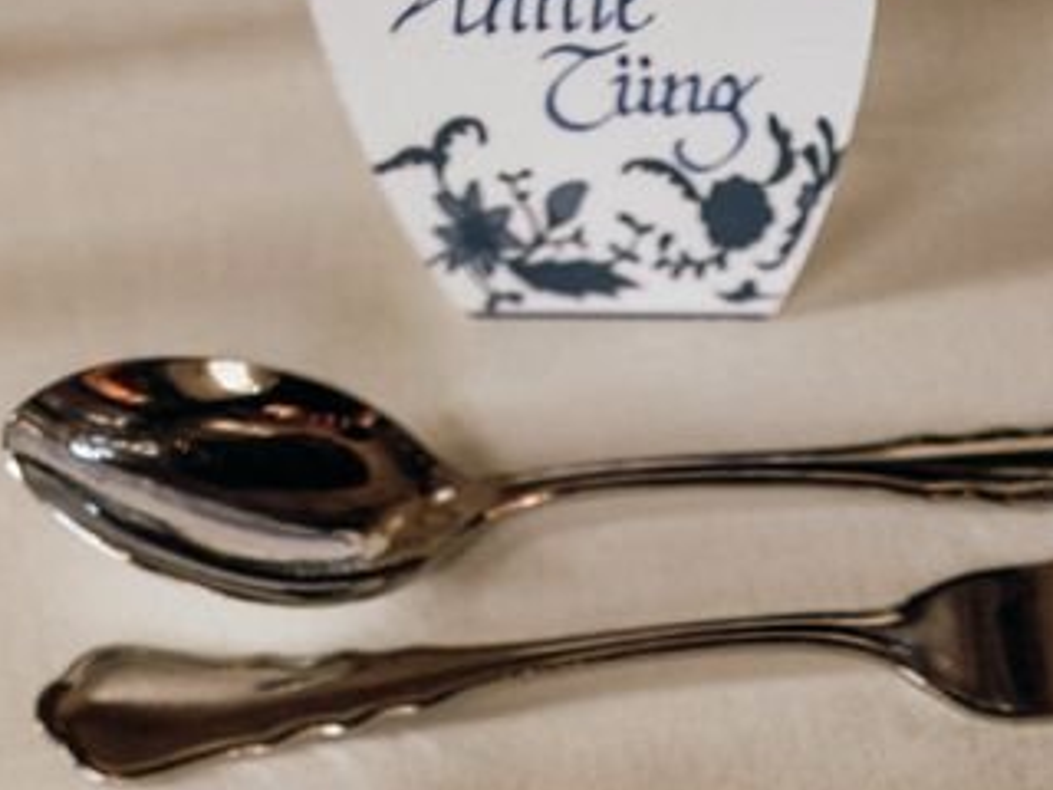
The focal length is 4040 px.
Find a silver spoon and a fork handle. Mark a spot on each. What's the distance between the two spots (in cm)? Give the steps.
Silver spoon: pixel (403, 508), depth ~ 55.3 cm
Fork handle: pixel (357, 683), depth ~ 54.3 cm
Offset across the image ~ 2.5 cm
Depth offset = 55.3 - 54.3 = 1.0 cm
Straight-line distance = sqrt(offset across the image**2 + depth offset**2) = sqrt(2.5**2 + 1.0**2) = 2.7 cm
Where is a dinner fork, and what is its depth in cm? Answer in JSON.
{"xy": [926, 640], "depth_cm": 54.6}
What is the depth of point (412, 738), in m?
0.545
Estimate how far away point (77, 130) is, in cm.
59.2
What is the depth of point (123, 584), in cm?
55.9
